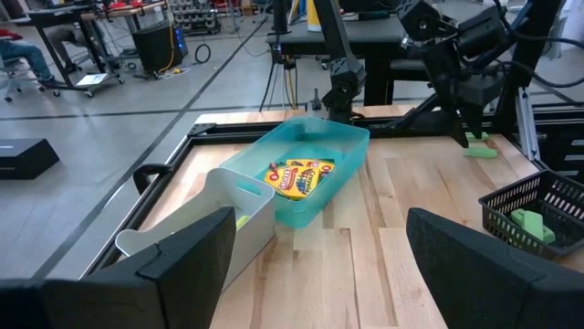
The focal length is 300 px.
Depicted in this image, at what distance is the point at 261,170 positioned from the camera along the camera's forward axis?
0.637 m

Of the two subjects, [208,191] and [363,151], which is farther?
[363,151]

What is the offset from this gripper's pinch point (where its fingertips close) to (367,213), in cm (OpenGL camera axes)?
(11.3, -5.9, -39.1)

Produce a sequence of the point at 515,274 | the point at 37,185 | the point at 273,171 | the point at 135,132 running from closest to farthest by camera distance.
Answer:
the point at 515,274 < the point at 273,171 < the point at 37,185 < the point at 135,132

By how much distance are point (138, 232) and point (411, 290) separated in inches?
14.87

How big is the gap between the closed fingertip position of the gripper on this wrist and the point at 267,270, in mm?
342

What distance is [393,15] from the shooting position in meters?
1.150

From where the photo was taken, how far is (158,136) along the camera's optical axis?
2554mm

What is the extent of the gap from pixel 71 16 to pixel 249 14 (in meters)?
3.184

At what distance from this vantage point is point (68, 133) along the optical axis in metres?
2.765

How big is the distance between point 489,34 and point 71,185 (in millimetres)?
2506

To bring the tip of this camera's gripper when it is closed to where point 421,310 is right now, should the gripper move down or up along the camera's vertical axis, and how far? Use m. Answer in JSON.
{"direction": "down", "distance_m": 0.155}

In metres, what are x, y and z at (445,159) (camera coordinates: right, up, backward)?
(0.314, 0.016, -0.611)

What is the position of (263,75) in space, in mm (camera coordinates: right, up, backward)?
(-389, 1139, -3668)

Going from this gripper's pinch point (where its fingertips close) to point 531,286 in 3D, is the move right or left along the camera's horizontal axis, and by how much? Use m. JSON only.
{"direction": "right", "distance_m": 0.036}

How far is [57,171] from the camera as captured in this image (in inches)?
88.60

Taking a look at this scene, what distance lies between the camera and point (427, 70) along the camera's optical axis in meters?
0.555

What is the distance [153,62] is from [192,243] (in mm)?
4341

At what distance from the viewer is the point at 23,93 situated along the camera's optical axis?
386.6 cm

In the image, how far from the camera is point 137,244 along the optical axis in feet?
1.343

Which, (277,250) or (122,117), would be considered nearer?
(277,250)

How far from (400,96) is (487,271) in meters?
2.345

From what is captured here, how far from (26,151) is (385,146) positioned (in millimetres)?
2674

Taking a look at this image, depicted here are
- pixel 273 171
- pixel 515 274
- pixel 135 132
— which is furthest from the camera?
pixel 135 132

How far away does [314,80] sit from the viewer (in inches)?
127.15

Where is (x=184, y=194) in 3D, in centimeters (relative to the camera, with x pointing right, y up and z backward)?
(-21.6, -5.3, -58.1)

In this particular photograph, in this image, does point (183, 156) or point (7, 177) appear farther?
point (7, 177)
